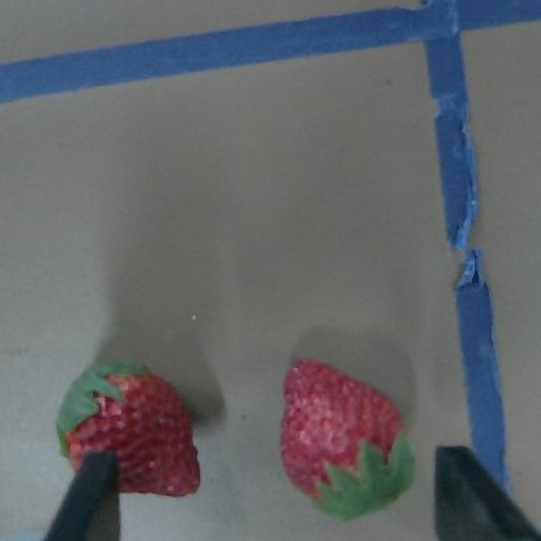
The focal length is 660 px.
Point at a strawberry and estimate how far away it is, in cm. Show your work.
Pixel: (120, 410)
Edges: (57, 428), (190, 428)
Size in pixels = 190 - 57 = 133 px
True size ≈ 3.3 cm
Depth = focal length × true size / size in pixels = 660 × 3.3 / 133 = 16.4 cm
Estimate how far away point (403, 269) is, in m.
0.18
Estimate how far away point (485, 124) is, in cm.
17.8
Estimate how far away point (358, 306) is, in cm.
18.0
